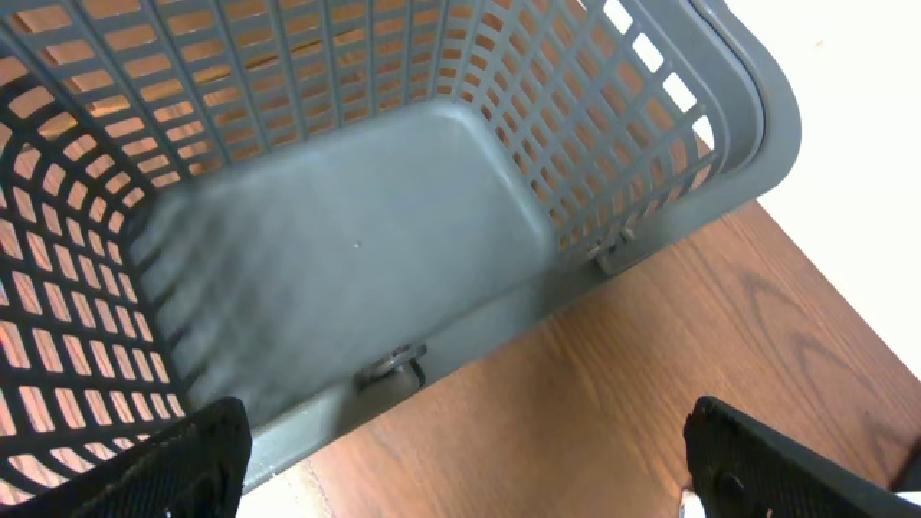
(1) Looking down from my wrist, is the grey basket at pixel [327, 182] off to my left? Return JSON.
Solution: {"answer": true}
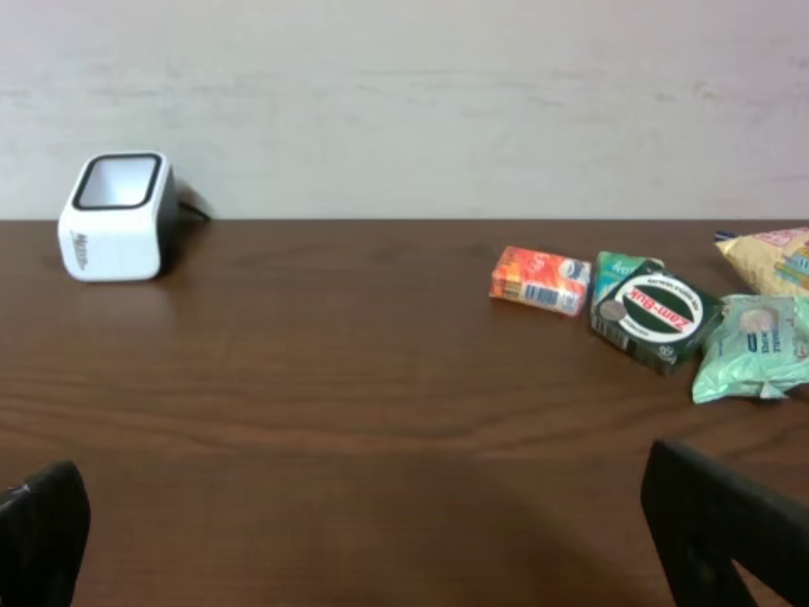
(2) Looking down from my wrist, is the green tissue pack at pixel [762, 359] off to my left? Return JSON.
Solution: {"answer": false}
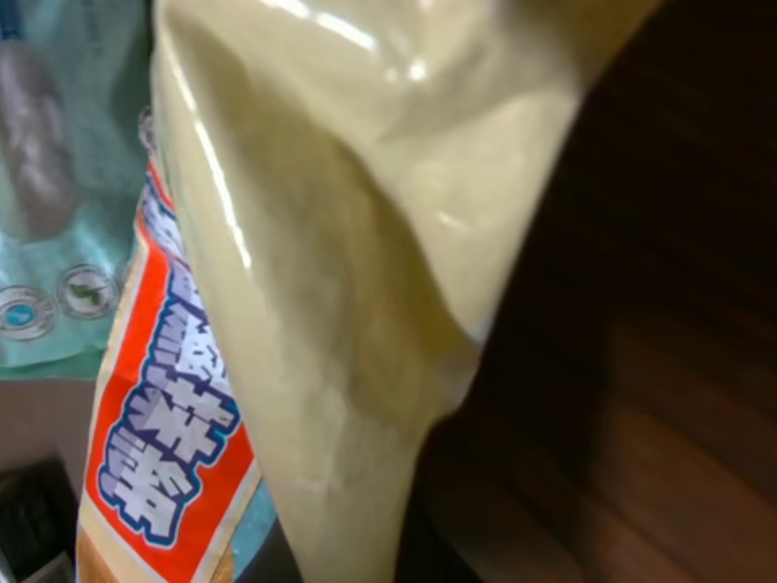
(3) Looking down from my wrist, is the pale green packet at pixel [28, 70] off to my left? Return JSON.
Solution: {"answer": true}
